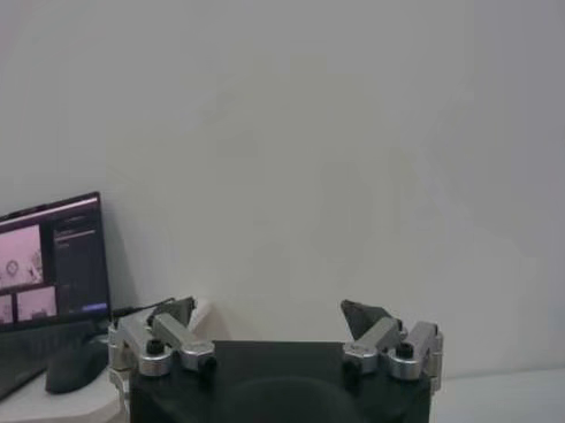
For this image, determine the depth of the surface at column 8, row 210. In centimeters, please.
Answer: 79.4cm.
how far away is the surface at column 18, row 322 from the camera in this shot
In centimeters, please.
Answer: 73.9cm.
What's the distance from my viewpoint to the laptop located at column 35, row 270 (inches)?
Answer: 29.3in.
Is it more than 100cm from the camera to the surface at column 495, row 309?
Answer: No.
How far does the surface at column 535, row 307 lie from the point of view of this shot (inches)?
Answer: 25.1in.
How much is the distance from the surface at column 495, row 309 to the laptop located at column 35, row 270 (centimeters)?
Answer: 87.0cm.
